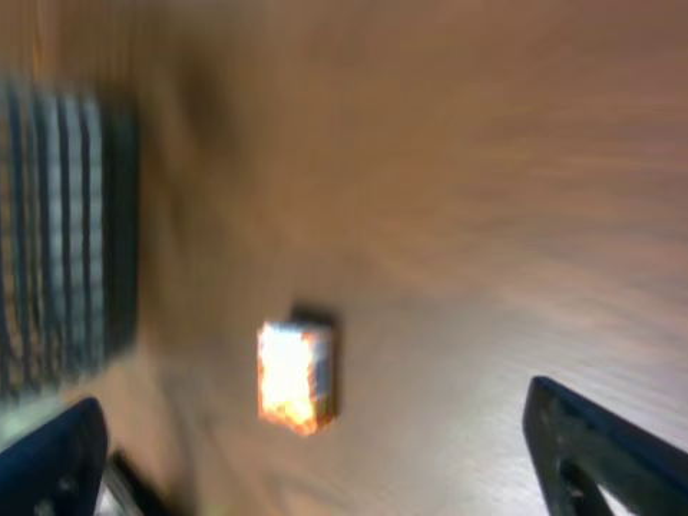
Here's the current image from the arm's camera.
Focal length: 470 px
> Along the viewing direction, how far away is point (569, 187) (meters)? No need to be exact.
I'd say 0.23 m.
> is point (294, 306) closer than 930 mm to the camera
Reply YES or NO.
YES
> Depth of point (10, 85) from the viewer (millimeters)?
It's about 433 mm away.
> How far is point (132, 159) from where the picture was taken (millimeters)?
About 530 mm from the camera.
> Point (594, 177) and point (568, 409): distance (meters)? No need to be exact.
0.18 m
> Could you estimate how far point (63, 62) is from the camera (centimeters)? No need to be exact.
Looks like 69 cm.
